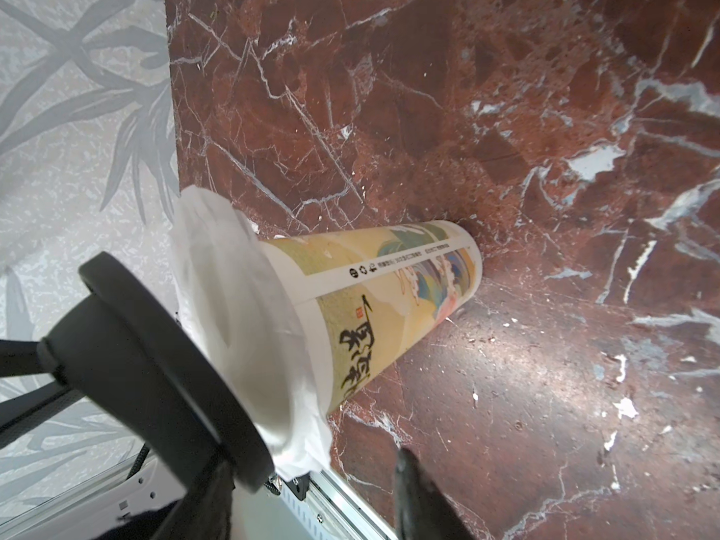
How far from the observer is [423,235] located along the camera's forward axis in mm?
199

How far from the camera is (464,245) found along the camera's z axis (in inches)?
8.96

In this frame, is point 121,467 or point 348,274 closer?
point 348,274

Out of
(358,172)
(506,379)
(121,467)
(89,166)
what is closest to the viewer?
(506,379)

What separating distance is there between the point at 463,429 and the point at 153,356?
254 mm

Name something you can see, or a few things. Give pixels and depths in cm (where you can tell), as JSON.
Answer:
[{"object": "black lid", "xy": [160, 360], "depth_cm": 8.0}, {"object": "leak-proof paper", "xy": [234, 297]}]

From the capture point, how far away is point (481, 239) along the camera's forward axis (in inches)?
9.46

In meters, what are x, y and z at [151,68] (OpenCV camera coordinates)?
(-0.343, -0.309, 0.514)

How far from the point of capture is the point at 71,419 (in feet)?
1.848

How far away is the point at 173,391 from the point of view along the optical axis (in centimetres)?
8.2

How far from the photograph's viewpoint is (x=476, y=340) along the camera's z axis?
25.8 cm

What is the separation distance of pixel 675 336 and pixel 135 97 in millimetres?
673

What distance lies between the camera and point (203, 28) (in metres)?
0.402

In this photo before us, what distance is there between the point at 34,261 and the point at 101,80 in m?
0.282

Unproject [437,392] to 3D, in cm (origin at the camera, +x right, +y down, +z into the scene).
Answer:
(5.9, 9.1, 28.7)

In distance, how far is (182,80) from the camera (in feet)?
1.510

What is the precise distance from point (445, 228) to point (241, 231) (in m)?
0.155

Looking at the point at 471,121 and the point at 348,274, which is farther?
the point at 471,121
